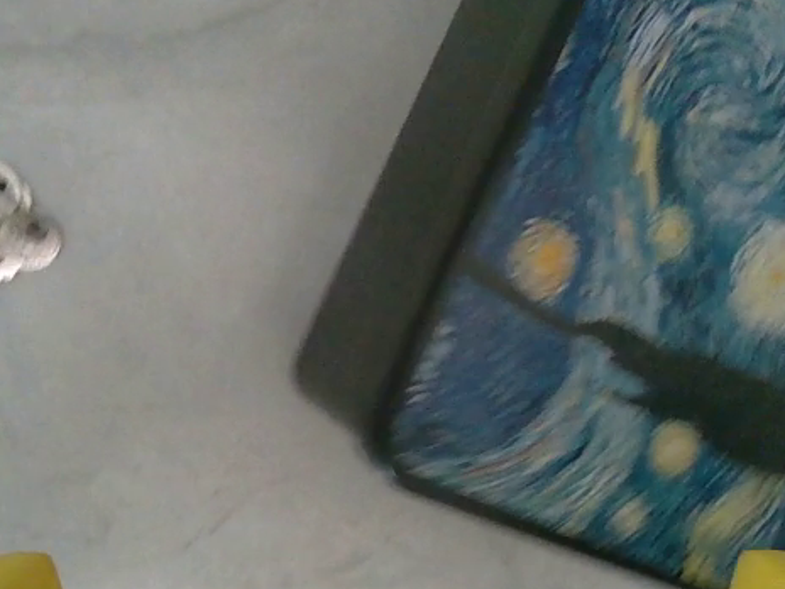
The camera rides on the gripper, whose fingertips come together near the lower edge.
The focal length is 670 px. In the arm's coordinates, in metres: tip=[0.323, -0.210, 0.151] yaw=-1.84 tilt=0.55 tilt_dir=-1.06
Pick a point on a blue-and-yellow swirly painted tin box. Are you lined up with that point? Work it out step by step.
Blue-and-yellow swirly painted tin box: at (704, 266)
Going straight down, the gripper lands at: (228, 417)
Offset right in the picture: about 0.102 m
Offset up in the picture: about 0.046 m
Picture right, in the arm's axes = (cos(yaw), sin(yaw)) = (cos(-1.84), sin(-1.84)) = (-0.266, -0.964)
Picture up, in the arm's axes = (-sin(yaw), cos(yaw)) = (0.964, -0.266)
Move = offset right * picture right + offset up * picture up = 0.102 * (-0.266, -0.964) + 0.046 * (0.964, -0.266) = (0.017, -0.111) m
Goal = tip + move = (0.323, -0.210) + (0.017, -0.111) = (0.340, -0.321) m
Length of the move = sqrt(0.017^2 + (-0.111)^2) = 0.112 m
Lined up (within 0.02 m)? 0.112 >= 0.02, so no
